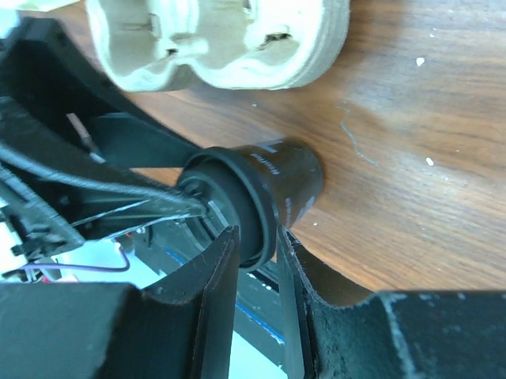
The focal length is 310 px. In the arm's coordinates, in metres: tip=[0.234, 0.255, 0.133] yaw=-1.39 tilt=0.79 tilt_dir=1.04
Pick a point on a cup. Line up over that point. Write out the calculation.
Cup: at (292, 178)
Going straight down, the gripper lands at: (356, 167)
Offset right in the picture ≈ -0.024 m
Offset up in the picture ≈ 0.001 m
Picture right, in the arm's axes = (cos(yaw), sin(yaw)) = (cos(-1.39), sin(-1.39)) = (0.180, -0.984)
Picture up, in the arm's axes = (-sin(yaw), cos(yaw)) = (0.984, 0.180)
Move = offset right × picture right + offset up × picture up = -0.024 × (0.180, -0.984) + 0.001 × (0.984, 0.180) = (-0.003, 0.024) m
New position = tip + move = (0.234, 0.255) + (-0.003, 0.024) = (0.231, 0.279) m
Length of the move = √((-0.003)² + 0.024²) = 0.024 m
Lined up before the move (within 0.02 m)? 0.024 ≥ 0.02, so no
